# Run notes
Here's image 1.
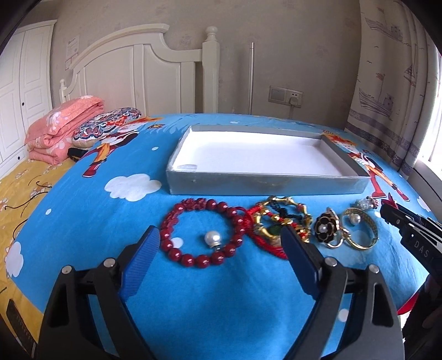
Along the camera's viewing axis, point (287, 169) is 0.253 meters out.
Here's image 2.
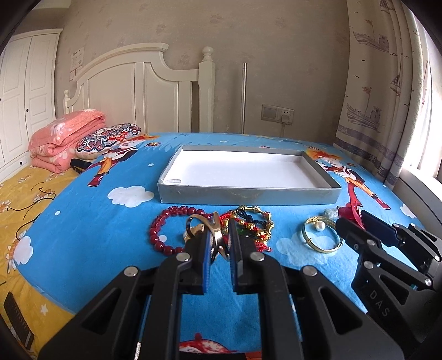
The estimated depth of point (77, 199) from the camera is 0.233 meters.
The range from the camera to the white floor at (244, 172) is 0.333 meters.
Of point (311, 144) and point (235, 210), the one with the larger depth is point (311, 144).
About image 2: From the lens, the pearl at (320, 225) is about 0.195 meters away.
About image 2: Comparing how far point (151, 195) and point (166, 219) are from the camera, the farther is point (151, 195).
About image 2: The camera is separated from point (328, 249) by 0.166 meters.
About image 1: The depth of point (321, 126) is 0.533 meters.
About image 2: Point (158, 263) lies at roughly 0.156 meters from the camera.
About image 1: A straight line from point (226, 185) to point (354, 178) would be 0.183 meters long.
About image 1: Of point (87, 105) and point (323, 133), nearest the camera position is point (323, 133).
